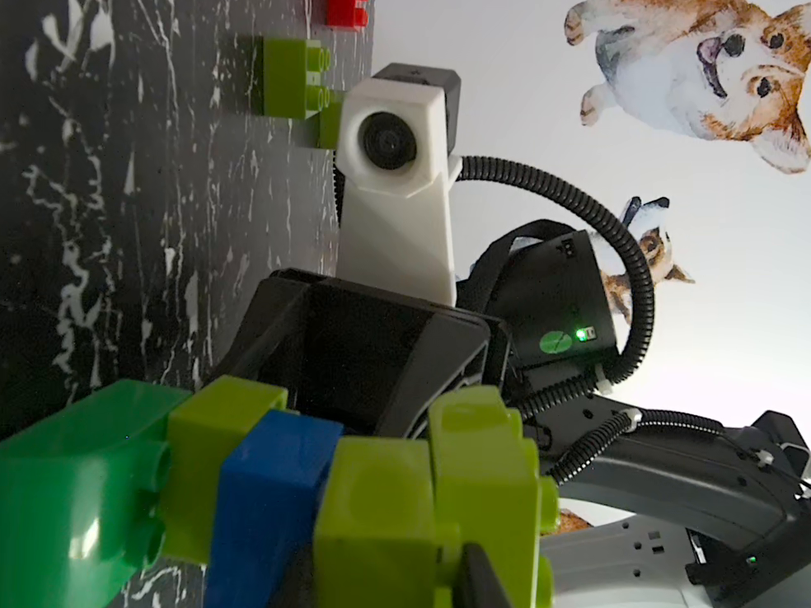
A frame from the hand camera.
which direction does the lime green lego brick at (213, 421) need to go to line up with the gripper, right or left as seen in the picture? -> Right.
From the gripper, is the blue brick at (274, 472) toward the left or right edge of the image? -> Left.
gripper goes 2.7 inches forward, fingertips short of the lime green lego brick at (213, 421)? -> No.
